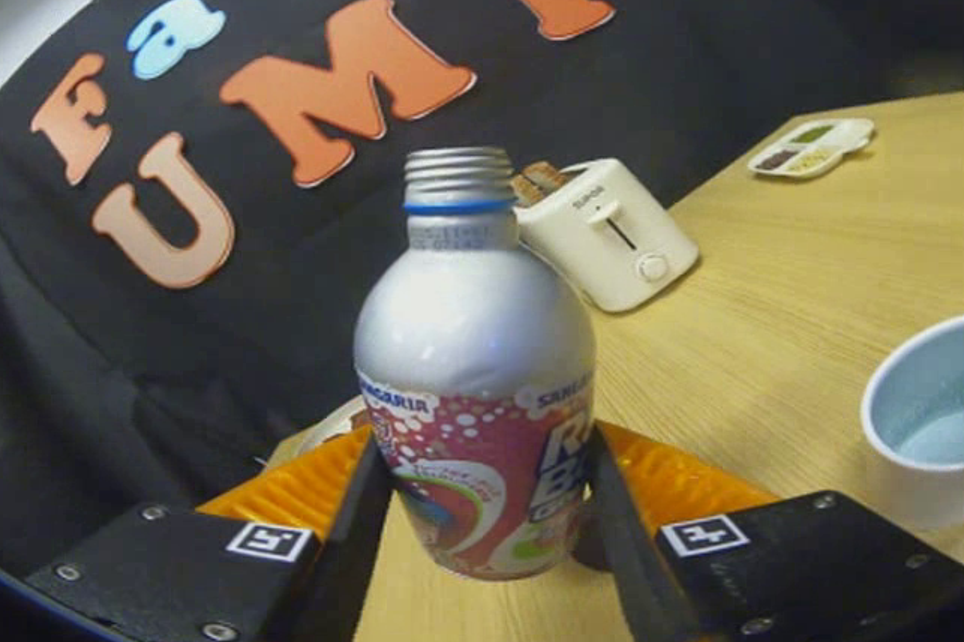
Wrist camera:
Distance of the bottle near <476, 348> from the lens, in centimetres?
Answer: 10.0 centimetres
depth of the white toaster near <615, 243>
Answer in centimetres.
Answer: 43.9 centimetres
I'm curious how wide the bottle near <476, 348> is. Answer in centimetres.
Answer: 5.6 centimetres
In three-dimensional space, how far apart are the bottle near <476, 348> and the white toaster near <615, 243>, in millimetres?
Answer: 366 millimetres
